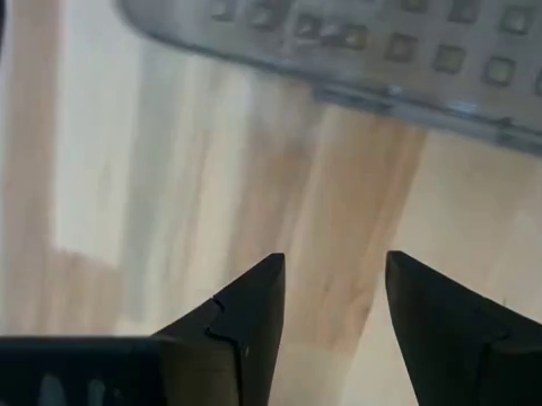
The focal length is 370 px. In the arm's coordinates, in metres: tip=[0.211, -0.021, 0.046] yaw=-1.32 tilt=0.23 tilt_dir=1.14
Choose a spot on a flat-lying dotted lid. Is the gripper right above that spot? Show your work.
Flat-lying dotted lid: pixel (414, 45)
Spot straight below the gripper: (350, 223)
Gap right in the picture ≈ 0.024 m
Gap up in the picture ≈ 0.074 m
Picture right, in the arm's axes = (cos(yaw), sin(yaw)) = (cos(-1.32), sin(-1.32)) = (0.248, -0.969)
Picture up, in the arm's axes = (-sin(yaw), cos(yaw)) = (0.969, 0.248)
Move = gap right · picture right + gap up · picture up = 0.024 · (0.248, -0.969) + 0.074 · (0.969, 0.248) = (0.078, -0.005) m
Goal = tip + move = (0.211, -0.021) + (0.078, -0.005) = (0.289, -0.026) m
Distance to move = √(0.078² + (-0.005)²) = 0.078 m
Lined up (within 0.02 m)? 0.078 ≥ 0.02, so no
